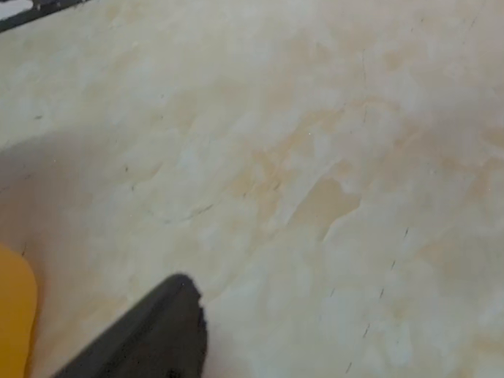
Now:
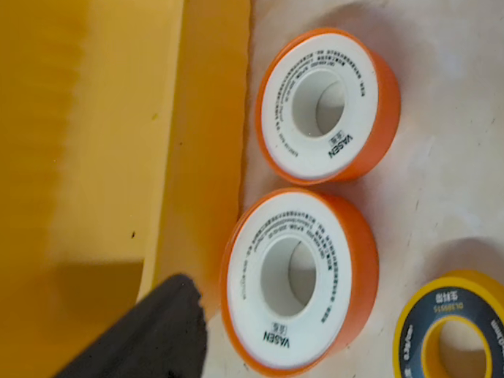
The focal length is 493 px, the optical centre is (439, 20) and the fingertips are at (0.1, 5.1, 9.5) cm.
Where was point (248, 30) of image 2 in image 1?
out of view
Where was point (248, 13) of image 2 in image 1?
[25, 356]
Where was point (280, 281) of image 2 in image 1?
out of view
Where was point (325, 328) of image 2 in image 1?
out of view
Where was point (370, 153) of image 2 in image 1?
out of view
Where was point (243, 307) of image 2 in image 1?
out of view
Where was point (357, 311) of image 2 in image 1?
out of view
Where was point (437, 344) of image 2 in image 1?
out of view
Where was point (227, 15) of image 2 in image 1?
out of view
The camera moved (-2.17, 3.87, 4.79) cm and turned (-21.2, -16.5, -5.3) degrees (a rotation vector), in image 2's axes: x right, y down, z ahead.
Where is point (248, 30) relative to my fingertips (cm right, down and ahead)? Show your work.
Same point in image 1: out of view, so can't triangulate
Depth by eye ≈ 29.9 cm
Right of the camera = (x - centre x) · depth / focal length = (248 - 439) · 29.9 / 493 = -11.6 cm
Down from the camera = (y - centre y) · depth / focal length = (30 - 20) · 29.9 / 493 = 0.6 cm
From the fingertips = (right, down, depth) - fingertips = (-11.6, 0.6, 29.9) - (0.1, 5.1, 9.5) = (-11.7, -4.5, 20.4) cm
Between the fingers? no
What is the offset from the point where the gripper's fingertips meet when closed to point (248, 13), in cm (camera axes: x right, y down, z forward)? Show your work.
Same point in image 1: (25, 356)
Lens distortion: small, but non-square pixels can throw off triangulation
Depth by eye ≈ 30.1 cm
Right of the camera = (x - centre x) · depth / focal length = (248 - 439) · 30.1 / 493 = -11.7 cm
Down from the camera = (y - centre y) · depth / focal length = (13 - 20) · 30.1 / 493 = -0.4 cm
From the fingertips = (right, down, depth) - fingertips = (-11.7, -0.4, 30.1) - (0.1, 5.1, 9.5) = (-11.8, -5.5, 20.6) cm
Between the fingers? no
